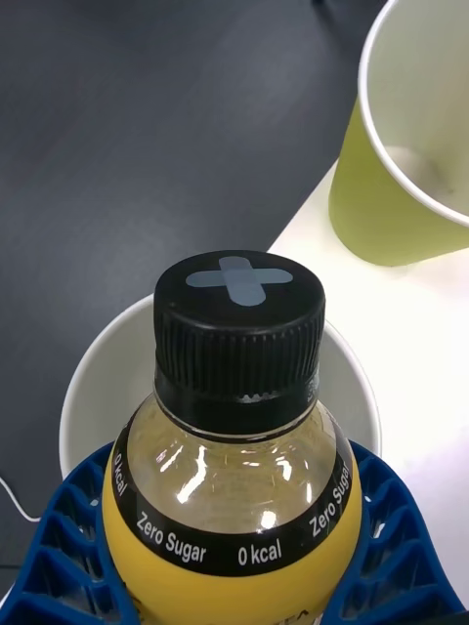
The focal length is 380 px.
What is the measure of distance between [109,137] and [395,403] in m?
1.30

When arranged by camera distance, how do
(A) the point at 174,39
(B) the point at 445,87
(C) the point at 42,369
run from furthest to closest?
(A) the point at 174,39
(C) the point at 42,369
(B) the point at 445,87

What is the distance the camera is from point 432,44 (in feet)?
1.06

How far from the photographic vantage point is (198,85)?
52.73 inches

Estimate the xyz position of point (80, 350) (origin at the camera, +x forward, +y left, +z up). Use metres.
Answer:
(1.266, 0.504, -0.118)

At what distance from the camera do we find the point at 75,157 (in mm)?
1340

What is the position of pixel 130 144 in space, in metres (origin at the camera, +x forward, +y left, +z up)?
(1.333, 0.358, 0.595)

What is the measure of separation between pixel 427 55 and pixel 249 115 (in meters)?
1.09

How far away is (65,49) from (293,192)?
992mm

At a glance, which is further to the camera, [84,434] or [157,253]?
[157,253]

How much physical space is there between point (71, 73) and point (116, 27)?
235 millimetres

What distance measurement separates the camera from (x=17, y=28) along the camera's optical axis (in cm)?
140.6

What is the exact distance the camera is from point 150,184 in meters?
1.31

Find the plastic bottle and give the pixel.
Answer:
(235, 469)

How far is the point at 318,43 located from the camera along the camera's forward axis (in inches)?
52.26

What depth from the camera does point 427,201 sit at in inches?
10.04

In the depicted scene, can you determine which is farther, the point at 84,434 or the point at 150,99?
the point at 150,99

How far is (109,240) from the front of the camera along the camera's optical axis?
1.30 m
